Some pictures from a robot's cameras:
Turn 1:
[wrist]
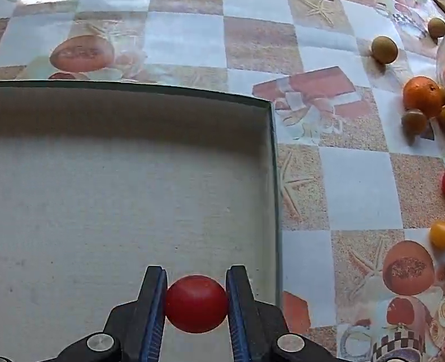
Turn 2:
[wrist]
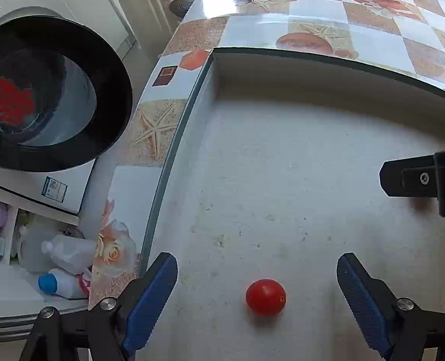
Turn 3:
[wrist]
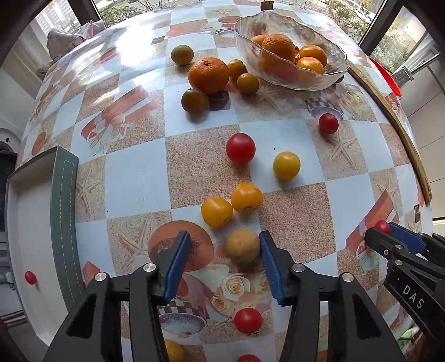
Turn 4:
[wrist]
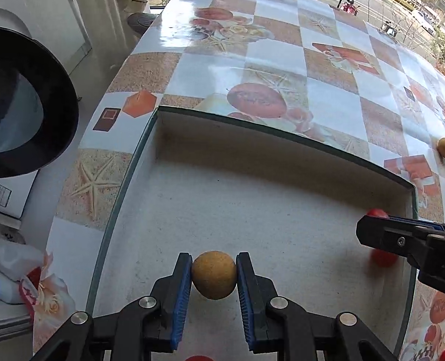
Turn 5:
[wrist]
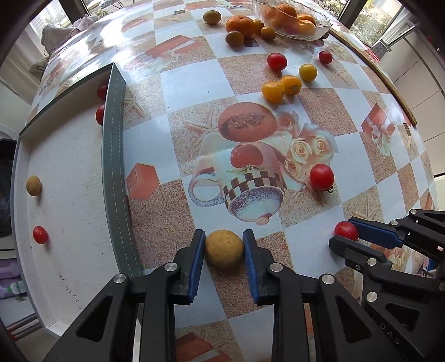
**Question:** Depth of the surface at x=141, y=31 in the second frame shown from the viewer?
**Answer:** ~87.8 centimetres.

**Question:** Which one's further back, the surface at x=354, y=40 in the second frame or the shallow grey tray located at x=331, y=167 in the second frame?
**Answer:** The surface at x=354, y=40 in the second frame.

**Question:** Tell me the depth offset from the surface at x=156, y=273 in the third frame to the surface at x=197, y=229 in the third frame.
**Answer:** ~5.6 centimetres.

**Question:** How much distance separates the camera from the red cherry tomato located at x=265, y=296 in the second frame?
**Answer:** ~11.0 centimetres.

